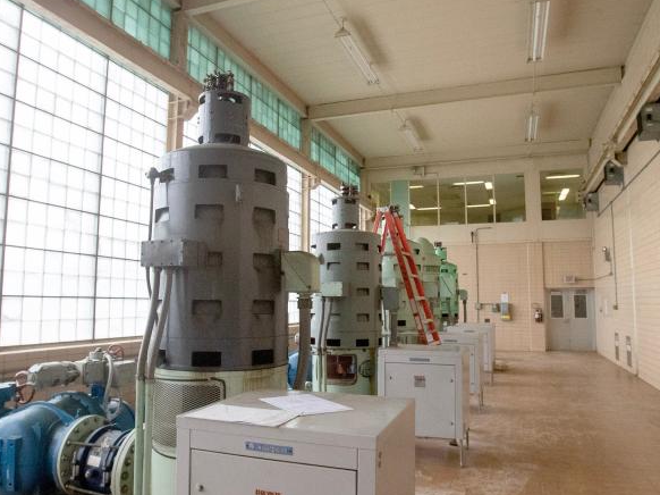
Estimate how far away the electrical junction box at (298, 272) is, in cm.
287.7
